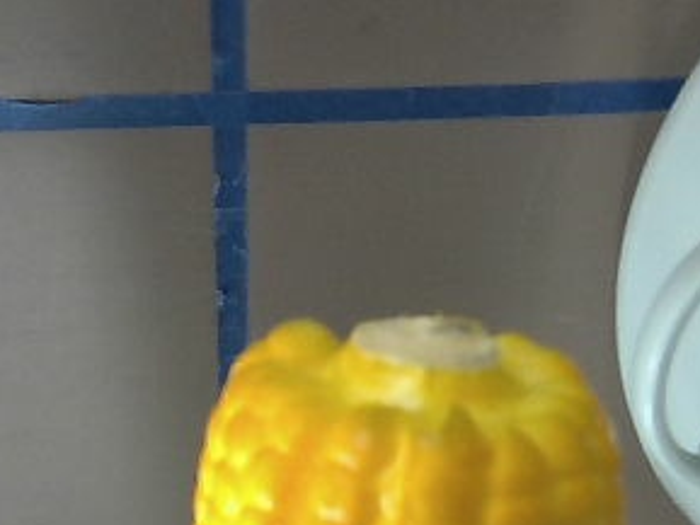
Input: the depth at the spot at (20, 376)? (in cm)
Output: approx. 35.1 cm
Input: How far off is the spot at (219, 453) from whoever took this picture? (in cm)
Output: approx. 12.7 cm
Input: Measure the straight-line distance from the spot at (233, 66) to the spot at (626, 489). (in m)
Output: approx. 0.205 m
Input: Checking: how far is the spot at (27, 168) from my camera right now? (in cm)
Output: approx. 32.9 cm
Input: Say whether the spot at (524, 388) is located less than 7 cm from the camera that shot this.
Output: no
